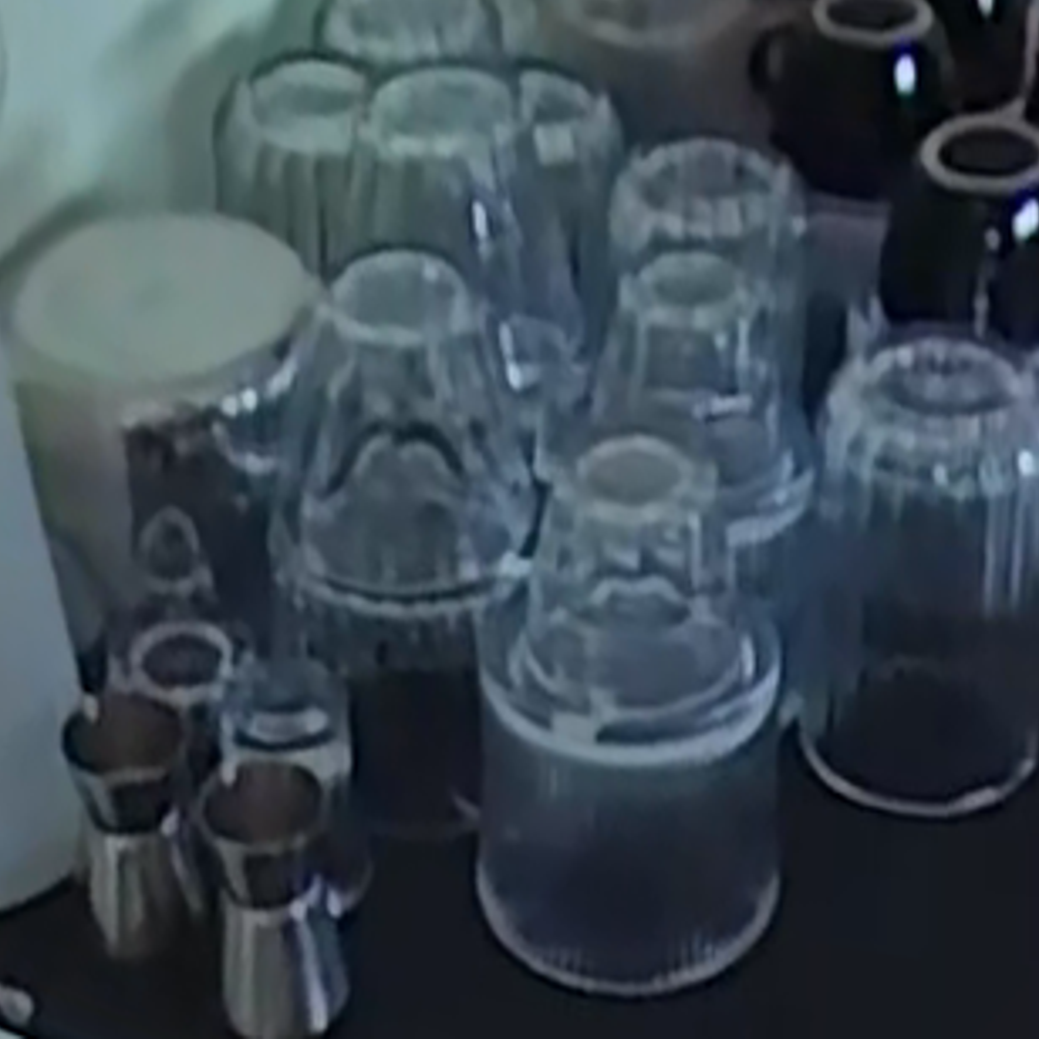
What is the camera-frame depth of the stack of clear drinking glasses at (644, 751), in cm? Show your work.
Edge pixels: (627, 434), (627, 997)
True size parallel to the image plane ≈ 15.0 cm
Size in the image = 997 - 434 = 563 px
Focal length ≈ 2370 px
Depth = focal length * true size / size in the image = 2370 * 15.0 / 563 = 63.1 cm
